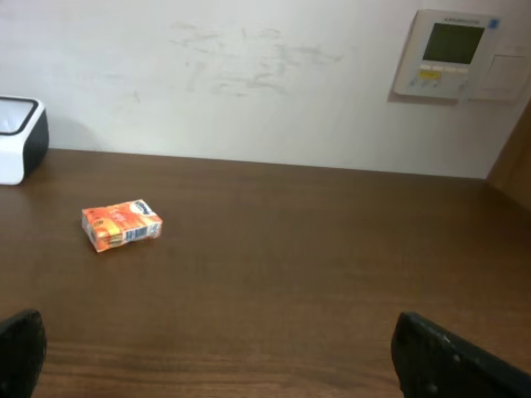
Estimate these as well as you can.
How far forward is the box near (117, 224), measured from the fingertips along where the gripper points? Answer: 26.6 centimetres
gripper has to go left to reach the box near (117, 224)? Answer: yes
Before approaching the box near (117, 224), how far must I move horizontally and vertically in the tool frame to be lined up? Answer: left by 10.8 centimetres; down by 11.6 centimetres
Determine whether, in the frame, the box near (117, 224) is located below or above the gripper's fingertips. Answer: above
